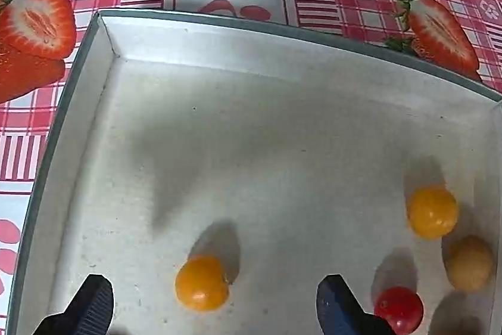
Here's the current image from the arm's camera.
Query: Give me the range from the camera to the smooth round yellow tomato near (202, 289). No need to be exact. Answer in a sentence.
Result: It's roughly 135 mm from the lens.
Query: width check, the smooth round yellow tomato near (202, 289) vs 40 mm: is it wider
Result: no
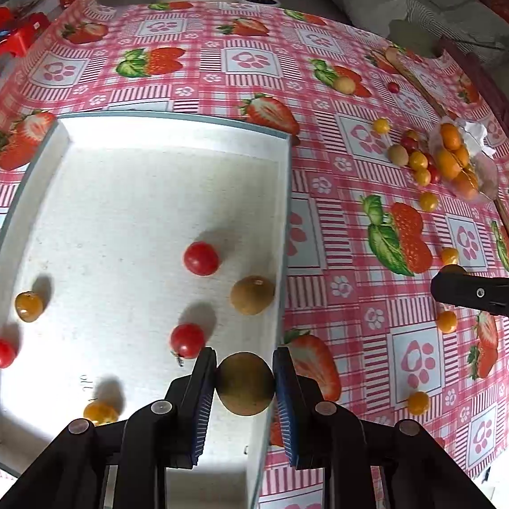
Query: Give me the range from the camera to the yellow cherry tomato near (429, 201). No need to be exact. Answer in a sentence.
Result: It's roughly 239 mm from the lens.
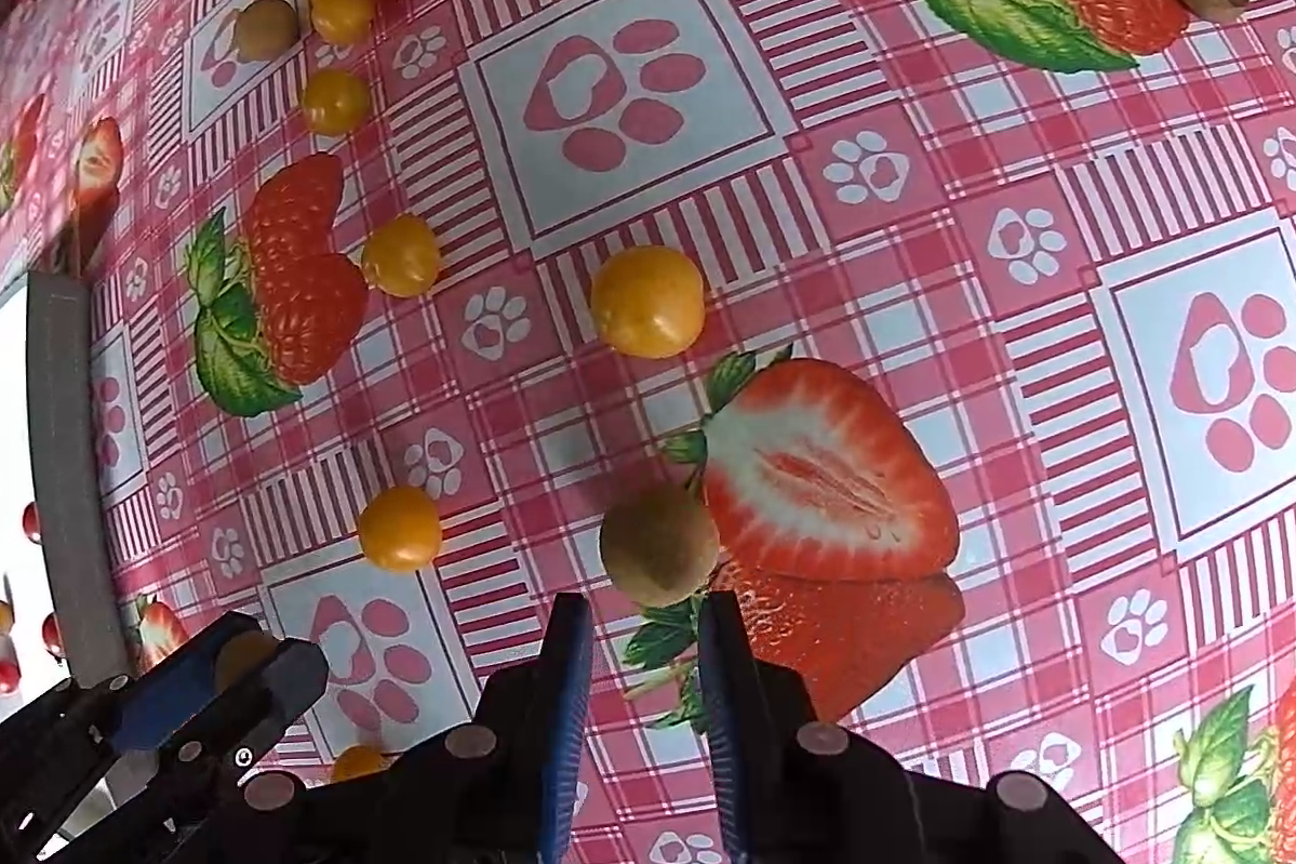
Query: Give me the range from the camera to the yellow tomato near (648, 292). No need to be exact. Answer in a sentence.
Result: It's roughly 133 mm from the lens.
